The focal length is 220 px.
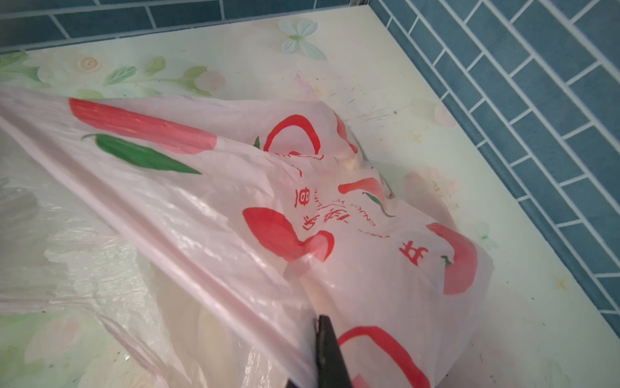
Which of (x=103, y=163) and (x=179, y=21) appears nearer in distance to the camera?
(x=103, y=163)

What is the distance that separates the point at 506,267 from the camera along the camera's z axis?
14.07 inches

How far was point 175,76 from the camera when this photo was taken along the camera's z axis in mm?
338

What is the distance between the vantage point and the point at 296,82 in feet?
1.28

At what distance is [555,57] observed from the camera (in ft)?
1.06

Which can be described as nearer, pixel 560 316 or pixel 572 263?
pixel 560 316

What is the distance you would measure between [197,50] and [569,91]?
582mm

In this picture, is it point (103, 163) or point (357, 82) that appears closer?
point (103, 163)

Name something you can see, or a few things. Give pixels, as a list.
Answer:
- plastic bag (302, 218)

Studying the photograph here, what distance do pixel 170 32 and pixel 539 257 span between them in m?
0.72

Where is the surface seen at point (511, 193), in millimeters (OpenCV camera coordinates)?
(395, -18, 439)

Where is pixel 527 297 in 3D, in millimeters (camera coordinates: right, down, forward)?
(339, 141, 348)

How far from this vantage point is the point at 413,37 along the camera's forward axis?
1.621 ft

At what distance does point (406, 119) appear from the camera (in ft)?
1.38

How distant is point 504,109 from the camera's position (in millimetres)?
397

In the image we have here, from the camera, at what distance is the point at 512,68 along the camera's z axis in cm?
36.9

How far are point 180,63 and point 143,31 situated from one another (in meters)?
0.13

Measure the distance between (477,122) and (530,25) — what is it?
0.492 ft
